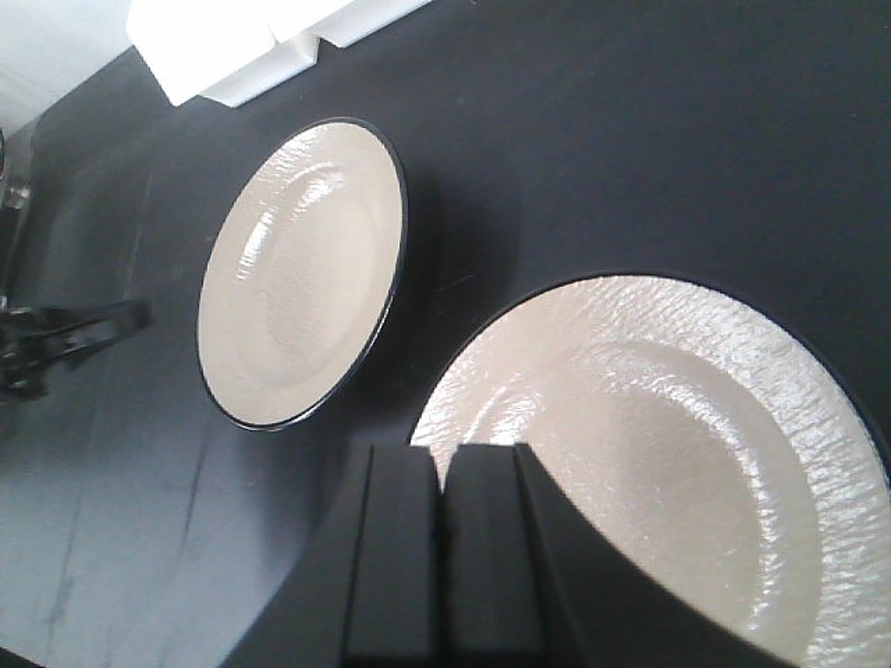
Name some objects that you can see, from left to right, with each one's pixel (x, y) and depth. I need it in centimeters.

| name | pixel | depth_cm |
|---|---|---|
| beige plate | [300, 280] | 46.0 |
| beige plate | [694, 432] | 27.4 |

